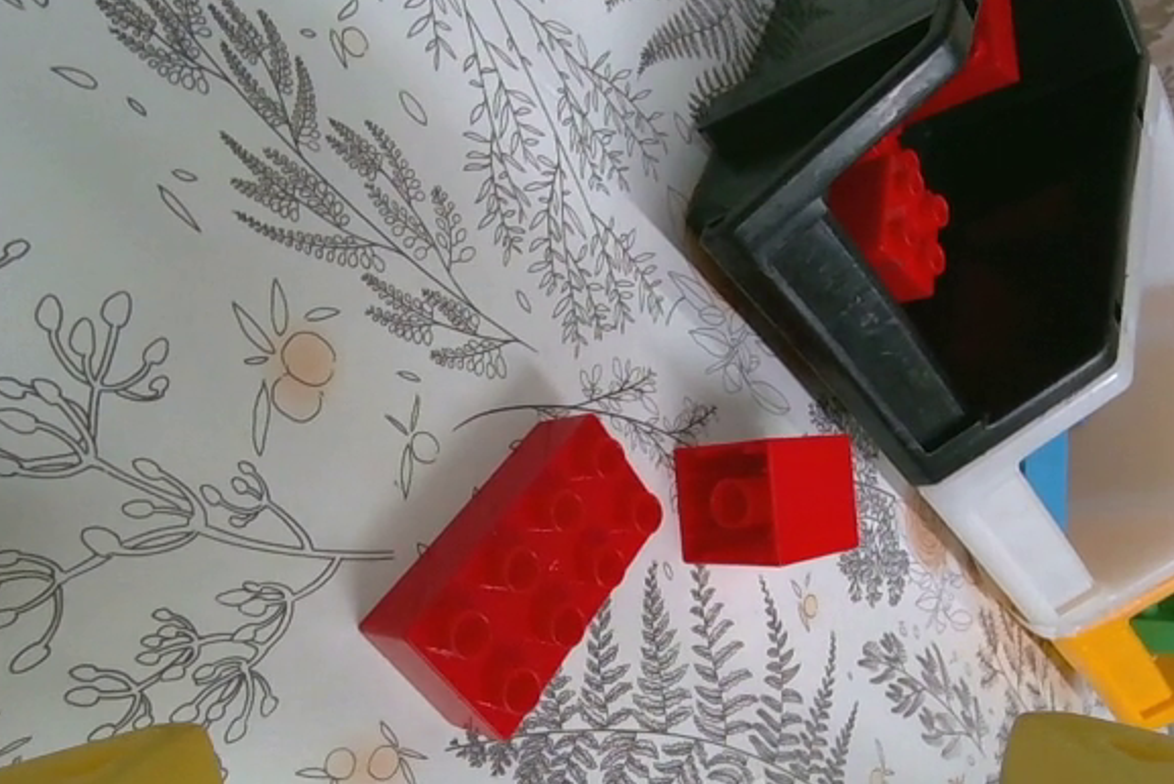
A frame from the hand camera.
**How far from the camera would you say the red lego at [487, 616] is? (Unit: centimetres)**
14.7 centimetres

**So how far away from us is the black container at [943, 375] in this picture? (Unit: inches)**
9.1 inches

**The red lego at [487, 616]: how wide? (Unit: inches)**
1.4 inches

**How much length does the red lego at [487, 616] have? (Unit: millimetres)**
64 millimetres

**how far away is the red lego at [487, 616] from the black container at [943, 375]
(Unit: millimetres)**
157 millimetres

